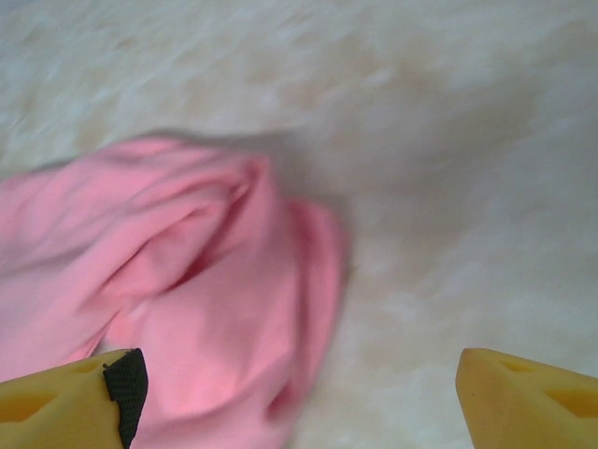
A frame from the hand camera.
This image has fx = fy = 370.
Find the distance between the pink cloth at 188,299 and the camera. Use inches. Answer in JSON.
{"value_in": 7.6}
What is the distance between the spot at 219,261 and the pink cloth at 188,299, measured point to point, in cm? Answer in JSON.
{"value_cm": 2.6}
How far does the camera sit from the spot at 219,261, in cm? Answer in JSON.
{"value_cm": 19.9}
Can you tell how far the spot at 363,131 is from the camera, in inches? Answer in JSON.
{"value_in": 9.2}
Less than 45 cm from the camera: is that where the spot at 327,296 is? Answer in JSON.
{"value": true}
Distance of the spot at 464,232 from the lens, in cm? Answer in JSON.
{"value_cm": 19.7}
